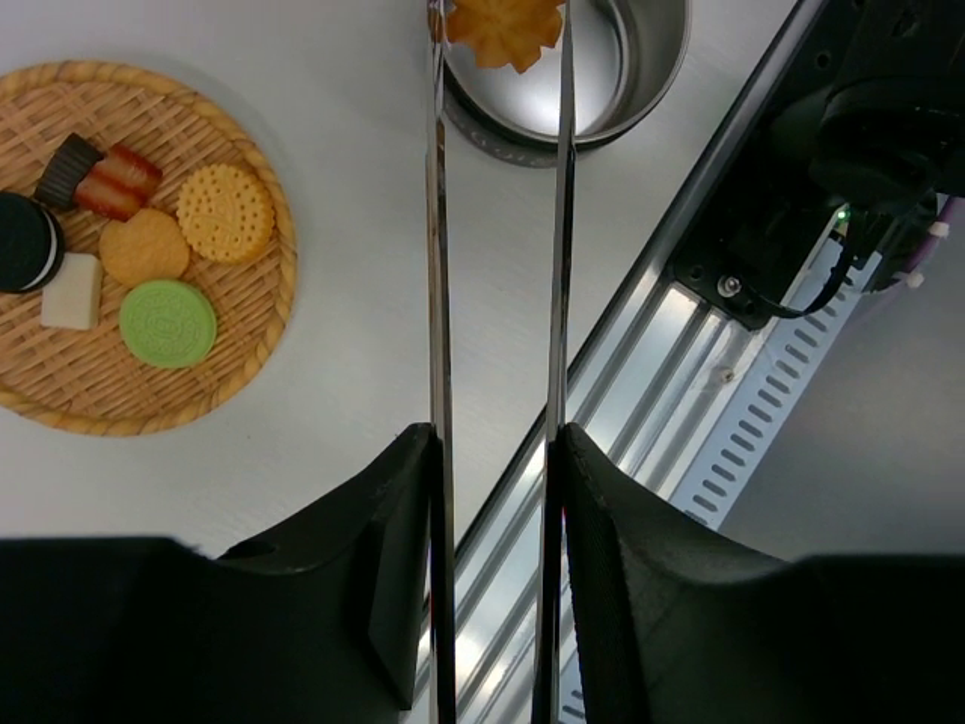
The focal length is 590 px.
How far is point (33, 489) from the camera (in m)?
0.308
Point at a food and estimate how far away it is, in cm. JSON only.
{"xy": [226, 211], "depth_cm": 28.0}
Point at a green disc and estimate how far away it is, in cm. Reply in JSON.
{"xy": [169, 323], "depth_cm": 28.7}
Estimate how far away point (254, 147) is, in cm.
28.3
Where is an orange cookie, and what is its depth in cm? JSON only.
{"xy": [504, 30], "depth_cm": 20.5}
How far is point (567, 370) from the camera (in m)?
0.342
